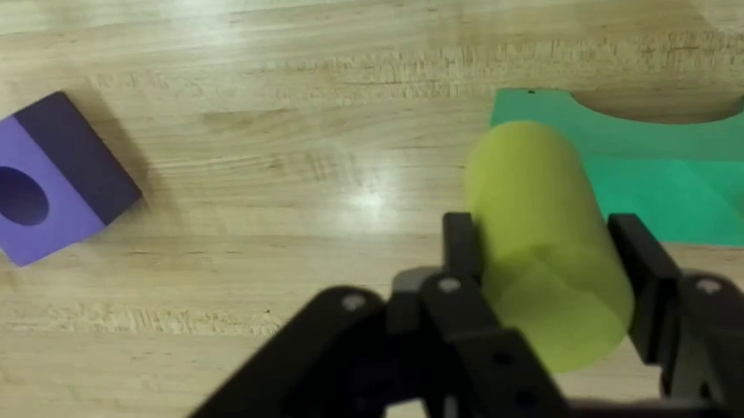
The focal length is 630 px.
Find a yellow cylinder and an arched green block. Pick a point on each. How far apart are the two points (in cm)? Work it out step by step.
Yellow cylinder: pixel (556, 287), depth ~ 13.9 cm
Arched green block: pixel (674, 172), depth ~ 23.3 cm
Difference across the image ~ 6.9 cm
Depth difference = 23.3 - 13.9 = 9.4 cm
Straight-line distance = sqrt(difference across the image**2 + depth difference**2) = sqrt(6.9**2 + 9.4**2) = 11.7 cm
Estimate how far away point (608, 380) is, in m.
0.39
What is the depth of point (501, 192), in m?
0.16
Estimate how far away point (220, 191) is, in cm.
36.5
